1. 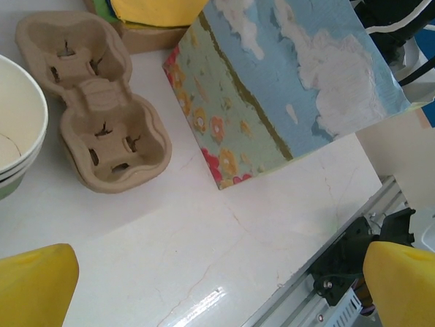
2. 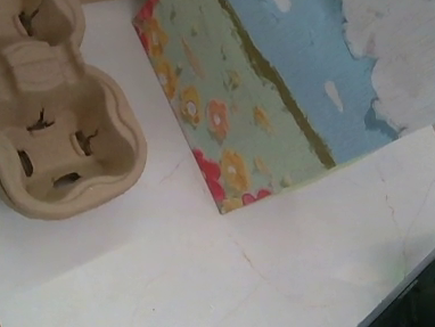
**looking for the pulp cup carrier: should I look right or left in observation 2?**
Left.

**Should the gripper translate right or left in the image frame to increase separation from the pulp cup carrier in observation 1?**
Right.

